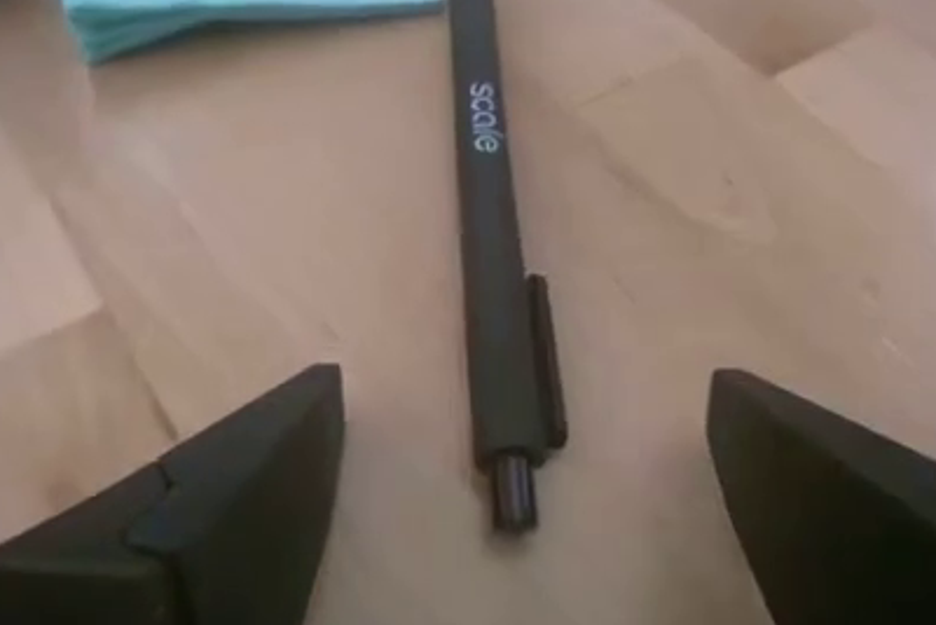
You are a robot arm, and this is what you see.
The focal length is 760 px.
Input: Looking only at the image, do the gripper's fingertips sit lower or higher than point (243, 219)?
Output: Lower.
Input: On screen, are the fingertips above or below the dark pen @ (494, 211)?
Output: Below.
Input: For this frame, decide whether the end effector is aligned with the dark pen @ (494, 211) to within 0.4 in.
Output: No.
